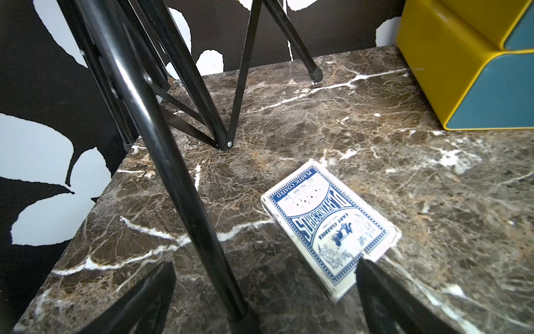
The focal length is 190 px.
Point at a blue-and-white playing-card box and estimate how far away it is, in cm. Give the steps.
Pixel: (338, 231)
Endpoints: (298, 249), (355, 194)
Size in the image = sqrt((355 - 298)^2 + (249 - 194)^2) = 79 px
Physical size: about 6.4 cm
Distance from the camera = focal length * physical size / size in the image = 190 * 6.4 / 79 = 15.4 cm
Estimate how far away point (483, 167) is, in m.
0.17
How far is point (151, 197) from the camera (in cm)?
22.2
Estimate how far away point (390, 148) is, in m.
0.20
